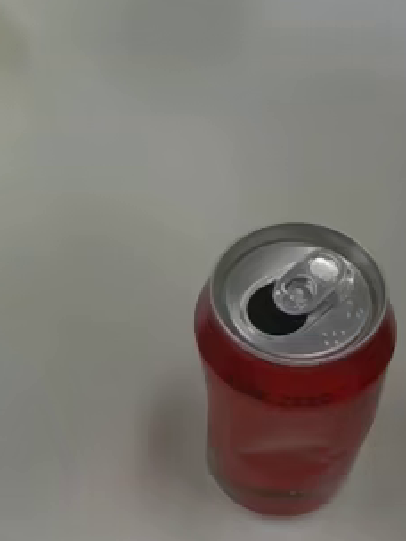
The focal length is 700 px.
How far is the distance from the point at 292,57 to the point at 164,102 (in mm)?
97

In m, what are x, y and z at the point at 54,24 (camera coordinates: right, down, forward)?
(-0.106, -0.175, 0.533)

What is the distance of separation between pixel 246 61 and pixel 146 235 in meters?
0.17

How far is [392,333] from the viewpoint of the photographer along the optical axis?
22.0 centimetres

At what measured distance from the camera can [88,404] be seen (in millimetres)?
335

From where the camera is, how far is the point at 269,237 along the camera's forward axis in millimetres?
231

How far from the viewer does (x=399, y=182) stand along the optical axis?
0.42 meters

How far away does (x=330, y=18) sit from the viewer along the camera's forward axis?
0.53m

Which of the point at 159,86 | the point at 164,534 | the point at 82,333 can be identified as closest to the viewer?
the point at 164,534

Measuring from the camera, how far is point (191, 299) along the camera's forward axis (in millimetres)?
372

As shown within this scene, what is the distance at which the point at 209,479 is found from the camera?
0.31 metres

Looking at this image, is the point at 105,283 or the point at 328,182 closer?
the point at 105,283

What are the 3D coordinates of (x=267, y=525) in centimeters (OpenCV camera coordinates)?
(2.8, 11.2, 29.4)

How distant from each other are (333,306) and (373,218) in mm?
201

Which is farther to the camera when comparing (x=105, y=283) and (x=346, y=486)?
(x=105, y=283)

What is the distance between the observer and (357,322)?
0.21m

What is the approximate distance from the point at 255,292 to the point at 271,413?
0.04m

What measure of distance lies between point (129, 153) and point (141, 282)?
10.0cm

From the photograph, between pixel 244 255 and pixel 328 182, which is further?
pixel 328 182

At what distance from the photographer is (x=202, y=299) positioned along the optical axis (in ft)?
0.76

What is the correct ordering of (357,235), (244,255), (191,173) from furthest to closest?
(191,173) > (357,235) > (244,255)

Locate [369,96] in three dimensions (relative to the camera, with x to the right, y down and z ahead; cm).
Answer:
(10.9, -11.2, 47.0)

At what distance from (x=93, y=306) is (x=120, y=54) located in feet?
0.71
